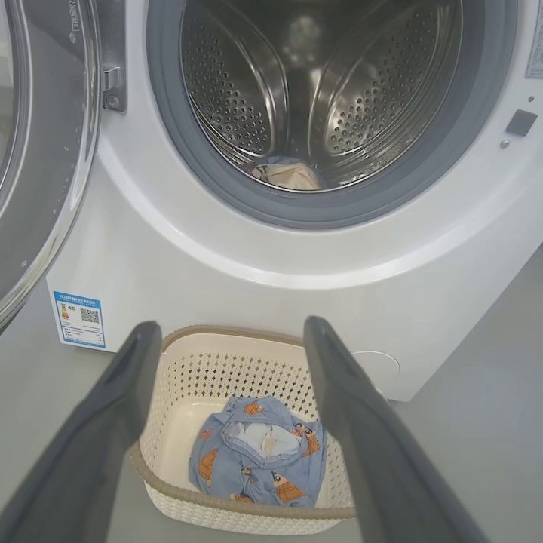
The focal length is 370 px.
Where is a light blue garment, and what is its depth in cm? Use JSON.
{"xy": [258, 458], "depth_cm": 46.3}
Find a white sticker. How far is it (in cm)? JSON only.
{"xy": [77, 308], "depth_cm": 51.0}
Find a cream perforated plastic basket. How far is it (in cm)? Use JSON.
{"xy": [221, 363], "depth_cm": 53.2}
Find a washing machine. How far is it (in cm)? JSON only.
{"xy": [231, 227], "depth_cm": 44.4}
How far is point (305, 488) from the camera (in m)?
0.473
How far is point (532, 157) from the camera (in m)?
0.363
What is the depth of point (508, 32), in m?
0.308
